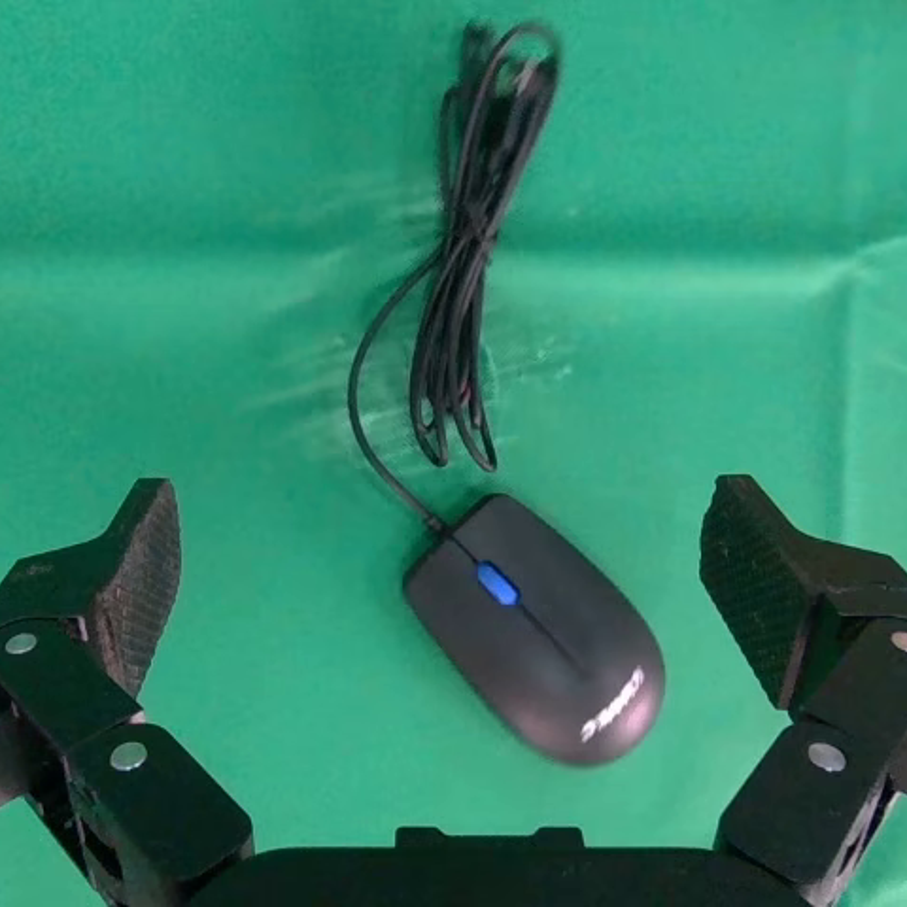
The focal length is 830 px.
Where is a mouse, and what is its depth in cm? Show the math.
Pixel: (539, 632)
Opposite edges: (441, 535), (642, 735)
Apparent size = √((642 - 441)² + (735 - 535)²) = 284 px
Actual size ≈ 10.6 cm
Depth = focal length · actual size / apparent size = 830 · 10.6 / 284 = 31.0 cm
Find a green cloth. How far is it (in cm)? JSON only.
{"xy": [6, 240], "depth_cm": 26.2}
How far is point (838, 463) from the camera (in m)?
0.344
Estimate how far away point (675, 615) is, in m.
0.328
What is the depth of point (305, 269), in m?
0.285
